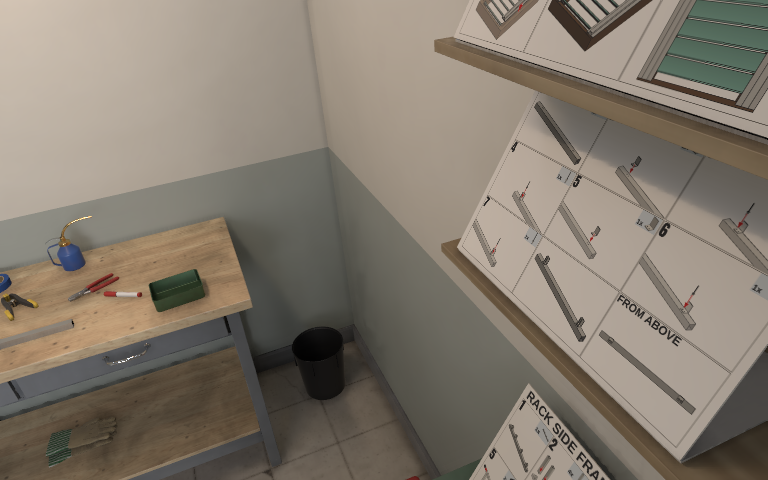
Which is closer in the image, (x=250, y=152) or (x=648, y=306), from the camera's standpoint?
(x=648, y=306)

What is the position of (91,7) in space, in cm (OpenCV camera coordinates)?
(-97.5, -77.5, 180.5)

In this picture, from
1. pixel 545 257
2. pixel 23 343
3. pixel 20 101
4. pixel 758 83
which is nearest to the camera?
pixel 758 83

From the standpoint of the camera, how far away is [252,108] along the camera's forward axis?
215.8 centimetres

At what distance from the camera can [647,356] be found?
54.2cm

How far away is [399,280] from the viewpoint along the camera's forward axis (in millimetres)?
1900

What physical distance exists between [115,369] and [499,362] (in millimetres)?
1263

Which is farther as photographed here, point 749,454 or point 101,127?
point 101,127

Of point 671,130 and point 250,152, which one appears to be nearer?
point 671,130

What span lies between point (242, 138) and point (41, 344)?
1023 millimetres

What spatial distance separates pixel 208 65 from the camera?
2024mm

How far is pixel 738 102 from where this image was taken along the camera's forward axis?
362 mm

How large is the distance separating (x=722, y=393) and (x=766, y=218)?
0.520ft

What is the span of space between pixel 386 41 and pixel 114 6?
1032 millimetres

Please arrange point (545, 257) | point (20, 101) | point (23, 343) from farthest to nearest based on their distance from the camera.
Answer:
point (20, 101) > point (23, 343) > point (545, 257)

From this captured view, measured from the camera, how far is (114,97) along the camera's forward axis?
1.953 m

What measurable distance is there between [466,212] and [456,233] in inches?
3.83

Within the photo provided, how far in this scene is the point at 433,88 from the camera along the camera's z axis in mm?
1247

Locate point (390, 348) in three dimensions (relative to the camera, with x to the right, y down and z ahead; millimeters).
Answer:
(27, 457, 2282)

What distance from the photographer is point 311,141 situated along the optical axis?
2.316 metres

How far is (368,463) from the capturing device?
225.7cm

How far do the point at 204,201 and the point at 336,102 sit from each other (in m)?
0.705

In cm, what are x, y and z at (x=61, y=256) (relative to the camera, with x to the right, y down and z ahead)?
(-119.0, 6.1, 199.9)
